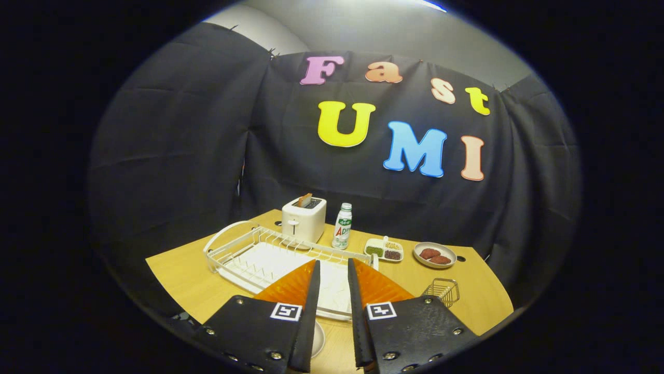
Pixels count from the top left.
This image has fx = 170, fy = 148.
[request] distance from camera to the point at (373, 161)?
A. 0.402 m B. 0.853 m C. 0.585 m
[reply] B
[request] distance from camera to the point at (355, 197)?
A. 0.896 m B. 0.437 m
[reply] A
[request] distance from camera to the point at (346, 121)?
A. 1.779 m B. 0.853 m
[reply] B
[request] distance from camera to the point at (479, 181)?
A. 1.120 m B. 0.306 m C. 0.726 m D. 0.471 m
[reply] C
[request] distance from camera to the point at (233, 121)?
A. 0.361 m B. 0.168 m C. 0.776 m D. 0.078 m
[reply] C
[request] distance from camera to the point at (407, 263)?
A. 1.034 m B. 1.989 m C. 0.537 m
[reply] C
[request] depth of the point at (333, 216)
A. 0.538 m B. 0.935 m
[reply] B
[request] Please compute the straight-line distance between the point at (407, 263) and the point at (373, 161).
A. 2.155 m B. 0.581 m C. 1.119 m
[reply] B
